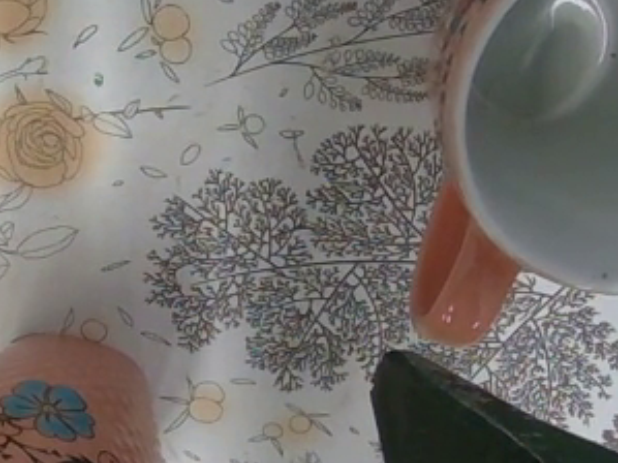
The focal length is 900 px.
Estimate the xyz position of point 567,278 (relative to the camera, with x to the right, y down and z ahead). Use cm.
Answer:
(4.7, 0.9, 17.9)

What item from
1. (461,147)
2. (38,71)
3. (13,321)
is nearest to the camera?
(461,147)

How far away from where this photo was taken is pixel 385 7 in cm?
24.9

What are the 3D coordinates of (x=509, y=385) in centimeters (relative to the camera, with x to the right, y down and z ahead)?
(5.9, 4.7, 28.5)

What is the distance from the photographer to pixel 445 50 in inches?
9.47

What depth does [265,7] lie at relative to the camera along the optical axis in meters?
0.247

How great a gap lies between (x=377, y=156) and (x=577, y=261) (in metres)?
0.091

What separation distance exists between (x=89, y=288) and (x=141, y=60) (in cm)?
7.2

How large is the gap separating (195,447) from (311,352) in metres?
0.051

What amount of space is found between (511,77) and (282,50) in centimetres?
6.1

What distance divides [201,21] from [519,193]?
106 mm

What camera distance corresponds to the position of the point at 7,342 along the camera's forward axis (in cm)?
27.5

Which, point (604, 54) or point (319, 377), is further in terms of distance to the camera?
point (319, 377)

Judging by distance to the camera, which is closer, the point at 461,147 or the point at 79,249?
the point at 461,147

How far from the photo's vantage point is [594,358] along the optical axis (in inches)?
11.16

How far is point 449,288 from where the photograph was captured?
0.658ft

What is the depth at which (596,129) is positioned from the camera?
0.792ft

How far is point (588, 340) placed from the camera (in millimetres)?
282

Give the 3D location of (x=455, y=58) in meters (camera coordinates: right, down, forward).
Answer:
(0.025, -0.031, 0.171)

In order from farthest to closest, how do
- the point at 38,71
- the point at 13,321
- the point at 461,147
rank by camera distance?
the point at 13,321 → the point at 38,71 → the point at 461,147

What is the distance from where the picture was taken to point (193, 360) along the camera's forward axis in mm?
279

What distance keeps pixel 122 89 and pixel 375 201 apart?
0.079m
